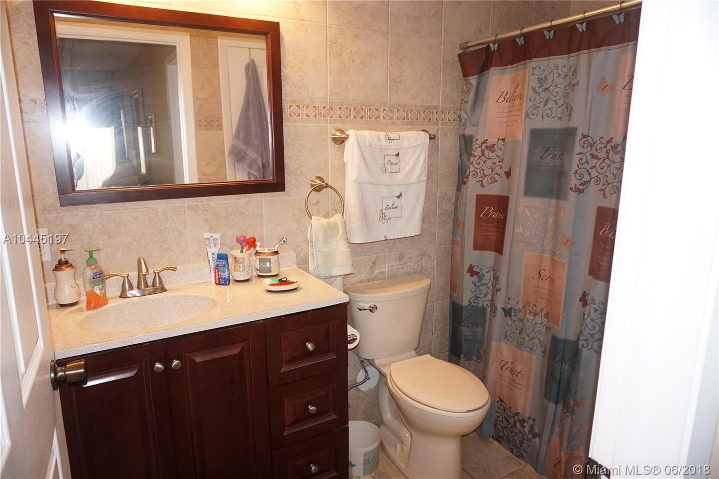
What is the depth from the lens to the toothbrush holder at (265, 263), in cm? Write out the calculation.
Edges: (266, 250), (266, 277)
Physical size parallel to the image plane ~ 11.0 cm
Size in pixels = 277 - 250 = 27 px
Focal length ~ 480 px
Depth = focal length * physical size / size in pixels = 480 * 11.0 / 27 = 195.6 cm
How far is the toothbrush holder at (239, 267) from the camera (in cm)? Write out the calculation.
Edges: (239, 249), (239, 281)
Physical size parallel to the image plane ~ 12.6 cm
Size in pixels = 281 - 249 = 32 px
Depth = focal length * physical size / size in pixels = 480 * 12.6 / 32 = 189.0 cm
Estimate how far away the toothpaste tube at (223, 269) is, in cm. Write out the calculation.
Edges: (222, 252), (222, 285)
Physical size parallel to the image plane ~ 12.7 cm
Size in pixels = 285 - 252 = 33 px
Depth = focal length * physical size / size in pixels = 480 * 12.7 / 33 = 184.7 cm
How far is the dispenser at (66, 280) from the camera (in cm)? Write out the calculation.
Edges: (64, 247), (68, 306)
Physical size parallel to the image plane ~ 19.7 cm
Size in pixels = sqrt((68 - 64)**2 + (306 - 247)**2) = 59 px
Depth = focal length * physical size / size in pixels = 480 * 19.7 / 59 = 160.3 cm
